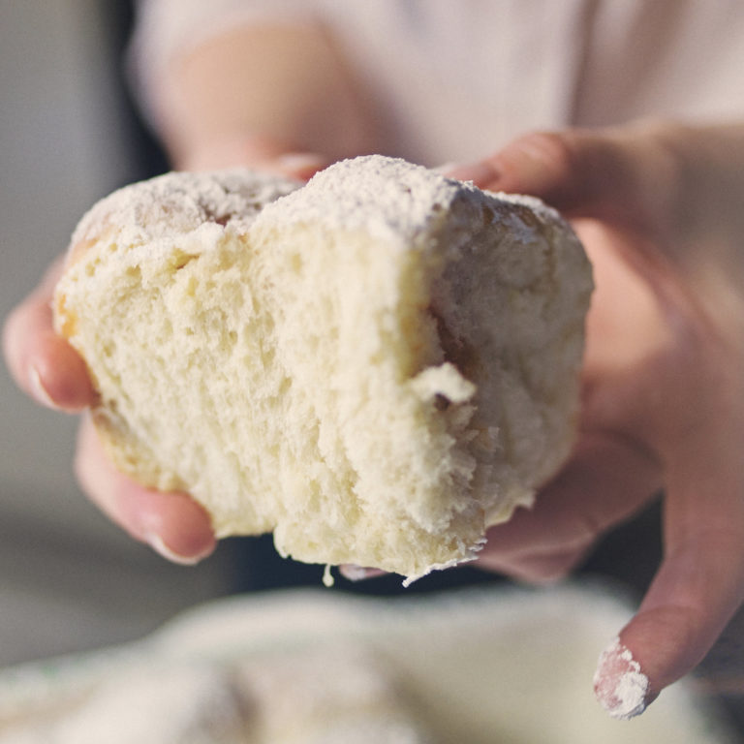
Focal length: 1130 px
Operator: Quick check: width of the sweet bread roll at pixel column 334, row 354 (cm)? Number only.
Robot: 9.5
